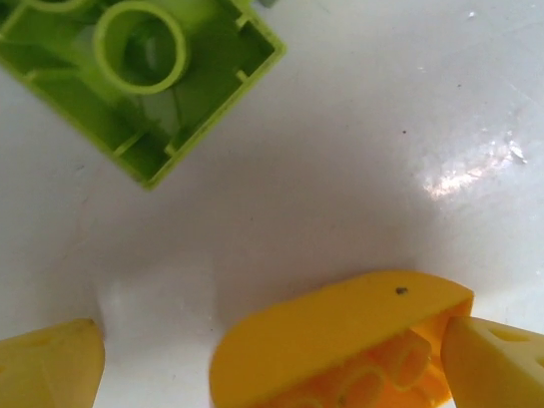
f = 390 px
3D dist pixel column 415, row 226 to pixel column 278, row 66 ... 2.0 inches
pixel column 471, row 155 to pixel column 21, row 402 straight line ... 4.1 inches
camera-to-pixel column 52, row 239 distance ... 3.5 inches
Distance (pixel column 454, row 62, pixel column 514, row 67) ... 0.6 inches
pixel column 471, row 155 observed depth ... 3.6 inches
